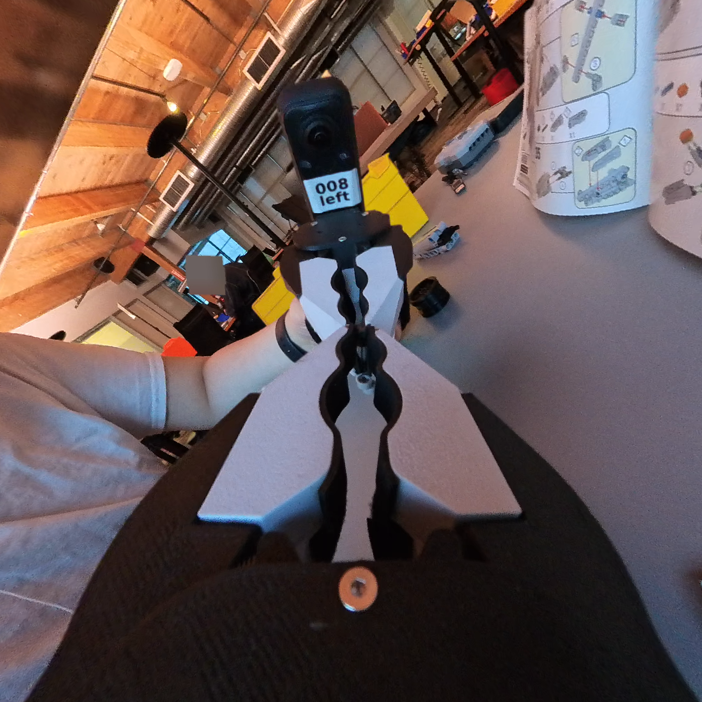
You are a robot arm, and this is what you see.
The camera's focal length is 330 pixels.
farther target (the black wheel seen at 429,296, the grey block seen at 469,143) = the grey block
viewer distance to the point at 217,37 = 513.7 cm
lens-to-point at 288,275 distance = 21.7 cm
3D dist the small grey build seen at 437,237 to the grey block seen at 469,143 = 22.6 cm
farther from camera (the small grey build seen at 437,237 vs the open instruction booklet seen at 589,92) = the small grey build
